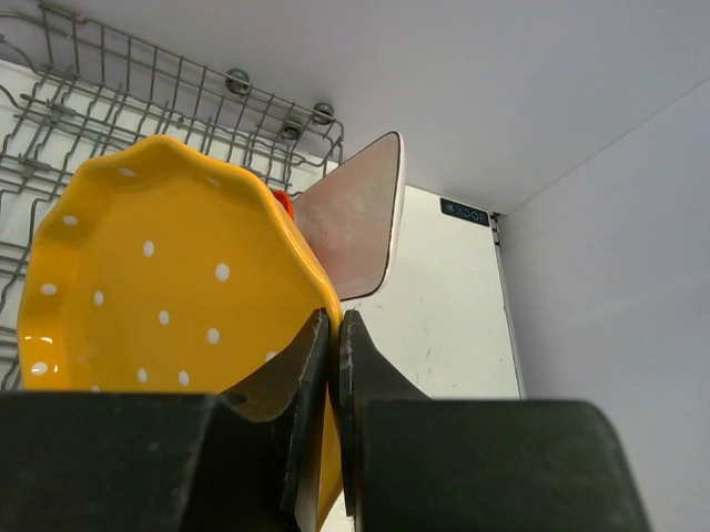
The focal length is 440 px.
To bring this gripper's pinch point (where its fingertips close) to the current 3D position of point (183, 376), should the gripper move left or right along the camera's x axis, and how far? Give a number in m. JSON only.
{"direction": "left", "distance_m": 0.068}

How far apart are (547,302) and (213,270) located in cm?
65.6

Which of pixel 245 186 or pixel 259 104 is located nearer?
pixel 245 186

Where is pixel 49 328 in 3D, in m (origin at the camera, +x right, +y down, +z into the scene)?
(-0.160, 0.030, 0.225)

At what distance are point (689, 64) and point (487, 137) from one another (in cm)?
25.4

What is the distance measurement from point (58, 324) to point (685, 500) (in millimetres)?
645

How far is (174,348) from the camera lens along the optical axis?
0.190 meters

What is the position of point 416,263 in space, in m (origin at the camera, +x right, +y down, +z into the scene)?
(0.096, -0.014, 0.688)

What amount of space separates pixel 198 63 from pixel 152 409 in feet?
1.937

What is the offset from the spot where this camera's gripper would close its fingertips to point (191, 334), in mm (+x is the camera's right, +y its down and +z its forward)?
(-64, 10, 36)

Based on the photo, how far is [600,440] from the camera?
0.108ft

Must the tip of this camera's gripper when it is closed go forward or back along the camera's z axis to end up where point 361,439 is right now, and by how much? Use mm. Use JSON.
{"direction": "back", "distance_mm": 117}

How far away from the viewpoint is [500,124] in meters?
0.633

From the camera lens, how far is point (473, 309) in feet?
2.306

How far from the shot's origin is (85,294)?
0.723 ft

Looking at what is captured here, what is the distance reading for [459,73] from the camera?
557 millimetres

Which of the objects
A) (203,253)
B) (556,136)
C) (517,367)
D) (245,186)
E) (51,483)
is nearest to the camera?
(51,483)

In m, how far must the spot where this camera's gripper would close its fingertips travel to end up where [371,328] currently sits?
0.459

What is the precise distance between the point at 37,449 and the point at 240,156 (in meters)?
0.623

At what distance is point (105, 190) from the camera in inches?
7.79

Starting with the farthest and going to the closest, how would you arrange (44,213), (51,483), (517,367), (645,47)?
(517,367), (645,47), (44,213), (51,483)

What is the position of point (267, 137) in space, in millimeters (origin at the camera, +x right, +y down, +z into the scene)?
(-129, -198, 639)

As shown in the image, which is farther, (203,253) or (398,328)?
(398,328)

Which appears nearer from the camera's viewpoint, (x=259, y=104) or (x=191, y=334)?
(x=191, y=334)

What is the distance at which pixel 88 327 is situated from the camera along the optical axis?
0.221 m

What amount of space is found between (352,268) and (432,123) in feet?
1.122

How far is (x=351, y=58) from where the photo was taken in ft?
1.763
